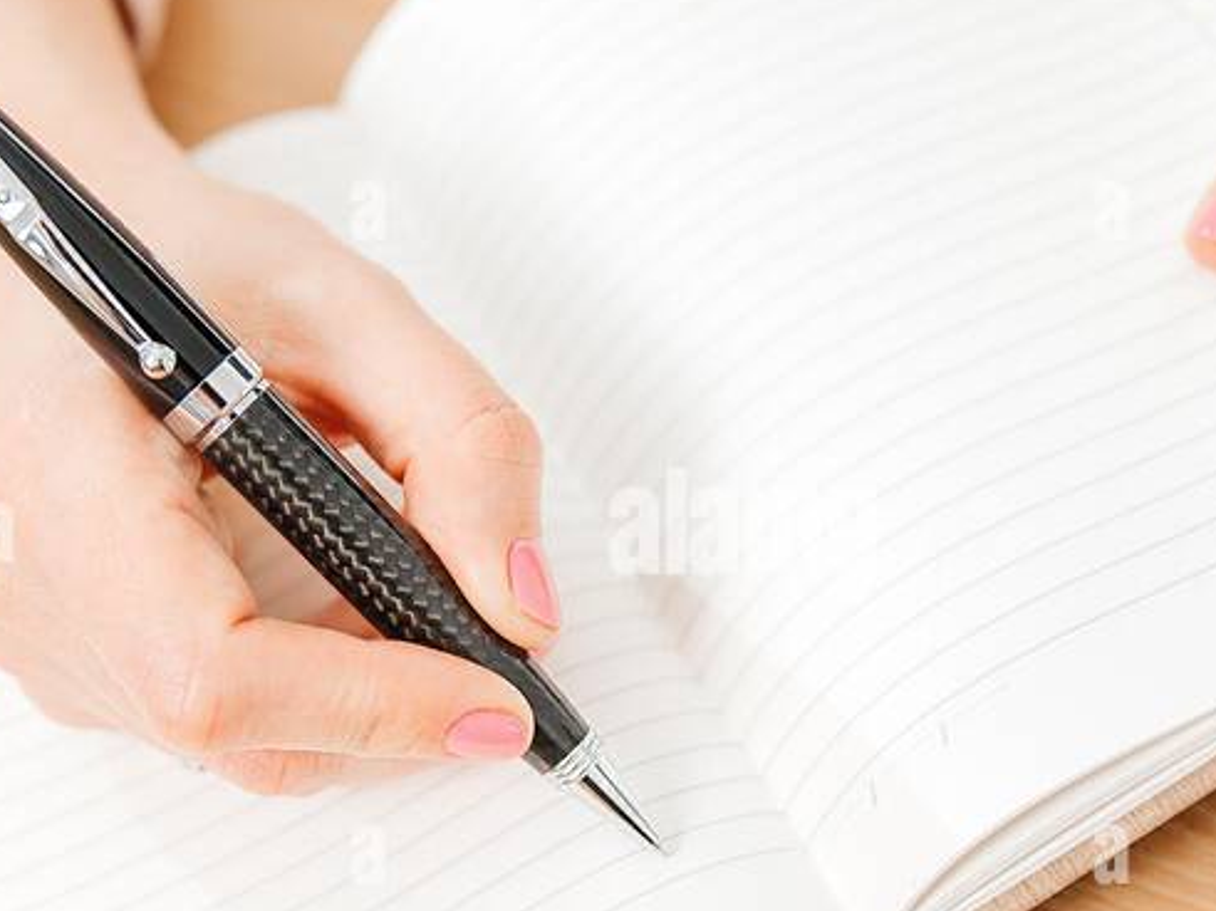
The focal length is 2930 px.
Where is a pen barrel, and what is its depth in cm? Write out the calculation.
Position in the image: (375, 555)
Opposite edges: (229, 424), (578, 746)
Span in the image = sqrt((578 - 229)^2 + (746 - 424)^2) = 475 px
Real span: about 6.2 cm
Distance from the camera = focal length * real span / span in the image = 2930 * 6.2 / 475 = 38.2 cm
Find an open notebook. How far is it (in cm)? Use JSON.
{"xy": [744, 540], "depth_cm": 40.6}
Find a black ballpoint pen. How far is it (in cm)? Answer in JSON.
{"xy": [238, 417], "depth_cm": 38.1}
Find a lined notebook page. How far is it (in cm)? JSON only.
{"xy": [957, 305], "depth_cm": 41.8}
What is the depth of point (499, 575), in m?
0.383
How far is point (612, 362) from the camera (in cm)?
42.8
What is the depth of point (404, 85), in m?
0.472
